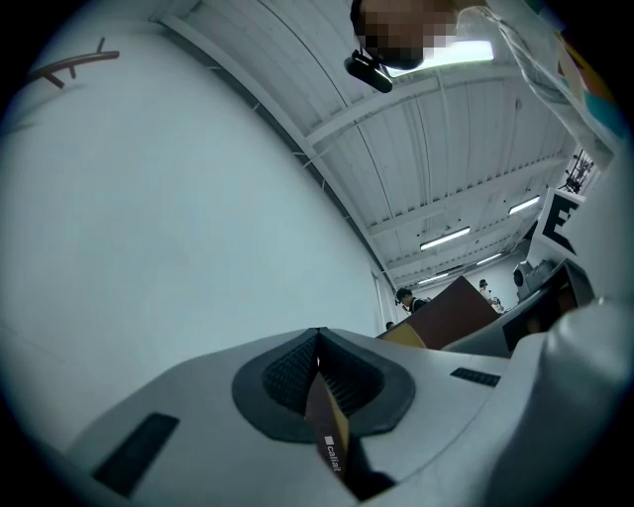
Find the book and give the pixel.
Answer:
(332, 429)

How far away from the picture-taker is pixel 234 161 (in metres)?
0.637

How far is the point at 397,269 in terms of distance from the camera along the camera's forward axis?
430.3 centimetres

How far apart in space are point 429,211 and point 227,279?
2867mm

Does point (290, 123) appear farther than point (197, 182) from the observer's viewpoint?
Yes

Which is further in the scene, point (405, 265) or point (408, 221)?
point (405, 265)

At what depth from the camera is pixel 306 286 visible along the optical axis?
0.828 m

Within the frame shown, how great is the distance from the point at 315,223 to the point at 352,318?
2.869 ft

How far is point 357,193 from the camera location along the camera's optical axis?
2023mm

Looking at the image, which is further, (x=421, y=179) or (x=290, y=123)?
(x=421, y=179)

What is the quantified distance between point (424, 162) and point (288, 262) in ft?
7.119

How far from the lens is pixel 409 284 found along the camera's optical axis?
492.5cm

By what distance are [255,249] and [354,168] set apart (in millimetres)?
1676

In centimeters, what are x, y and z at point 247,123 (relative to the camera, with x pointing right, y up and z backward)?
(-50.6, 96.2, -83.5)

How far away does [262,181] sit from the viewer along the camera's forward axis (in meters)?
0.793

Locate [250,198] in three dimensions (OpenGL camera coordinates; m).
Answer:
(-0.319, 0.269, -0.667)

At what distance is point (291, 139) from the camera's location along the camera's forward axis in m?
1.314

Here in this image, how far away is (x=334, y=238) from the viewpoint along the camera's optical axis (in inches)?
59.89
